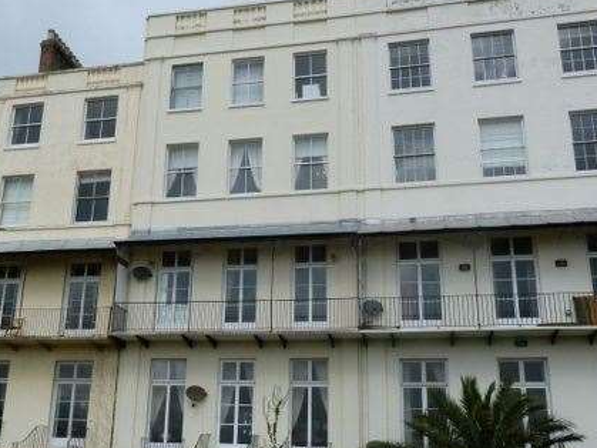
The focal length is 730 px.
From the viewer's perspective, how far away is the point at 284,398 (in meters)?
18.6

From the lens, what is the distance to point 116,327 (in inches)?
767

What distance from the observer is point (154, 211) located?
2104 cm

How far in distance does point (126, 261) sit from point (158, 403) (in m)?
4.05

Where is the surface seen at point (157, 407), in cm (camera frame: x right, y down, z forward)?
(-378, 491, 1927)

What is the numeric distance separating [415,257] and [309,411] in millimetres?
4803

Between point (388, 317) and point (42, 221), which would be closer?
point (388, 317)

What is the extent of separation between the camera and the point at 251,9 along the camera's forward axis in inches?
899

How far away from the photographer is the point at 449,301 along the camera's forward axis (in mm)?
18575

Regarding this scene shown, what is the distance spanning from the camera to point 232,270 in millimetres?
20221

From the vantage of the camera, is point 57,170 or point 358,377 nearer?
point 358,377

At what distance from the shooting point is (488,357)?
59.1ft

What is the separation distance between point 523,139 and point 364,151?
418 centimetres

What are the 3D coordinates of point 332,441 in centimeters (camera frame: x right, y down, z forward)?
(84, 534, 1792)

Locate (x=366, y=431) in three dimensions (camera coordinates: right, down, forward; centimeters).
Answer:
(166, 505, 1780)

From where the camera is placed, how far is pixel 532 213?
18.8m

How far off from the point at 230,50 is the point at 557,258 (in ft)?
37.0

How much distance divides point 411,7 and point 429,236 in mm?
7218

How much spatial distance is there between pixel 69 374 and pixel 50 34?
1212 cm

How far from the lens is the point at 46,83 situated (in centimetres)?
2398
